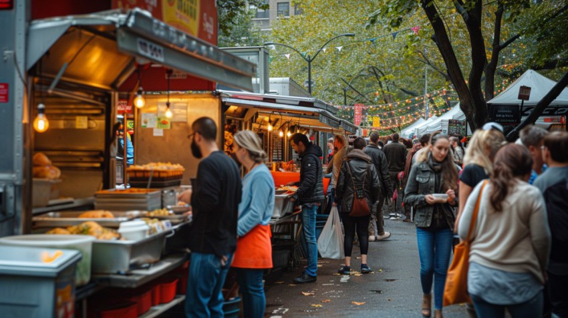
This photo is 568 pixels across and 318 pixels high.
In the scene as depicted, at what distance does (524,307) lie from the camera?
13.8 ft

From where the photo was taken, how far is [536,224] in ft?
13.5

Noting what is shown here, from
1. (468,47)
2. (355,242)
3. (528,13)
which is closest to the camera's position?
(355,242)

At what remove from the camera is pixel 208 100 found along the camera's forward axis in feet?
26.5

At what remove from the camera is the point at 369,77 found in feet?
156

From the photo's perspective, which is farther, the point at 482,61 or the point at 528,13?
the point at 528,13

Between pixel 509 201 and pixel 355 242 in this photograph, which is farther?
pixel 355 242

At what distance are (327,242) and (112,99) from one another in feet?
15.1

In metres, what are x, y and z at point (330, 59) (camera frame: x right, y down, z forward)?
(3.15, -6.73, 40.91)

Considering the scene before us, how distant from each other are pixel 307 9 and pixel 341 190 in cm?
3348

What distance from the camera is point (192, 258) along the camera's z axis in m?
5.34

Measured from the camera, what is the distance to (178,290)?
6383 mm

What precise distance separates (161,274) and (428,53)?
30.9m

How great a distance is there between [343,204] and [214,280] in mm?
4436

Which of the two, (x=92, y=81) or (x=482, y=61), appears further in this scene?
(x=482, y=61)

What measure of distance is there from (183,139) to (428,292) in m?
3.69

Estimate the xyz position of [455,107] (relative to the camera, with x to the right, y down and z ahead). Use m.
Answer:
(7.65, -2.31, 26.92)

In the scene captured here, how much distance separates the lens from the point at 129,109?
9.05 metres

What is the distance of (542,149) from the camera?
5055 millimetres

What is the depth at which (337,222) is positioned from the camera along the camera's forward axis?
1003cm

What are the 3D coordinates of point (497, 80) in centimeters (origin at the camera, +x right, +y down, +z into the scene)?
(1102, -405, 3112)

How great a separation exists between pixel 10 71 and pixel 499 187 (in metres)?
3.71

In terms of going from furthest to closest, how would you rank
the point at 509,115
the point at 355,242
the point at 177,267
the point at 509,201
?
the point at 509,115 > the point at 355,242 > the point at 177,267 > the point at 509,201
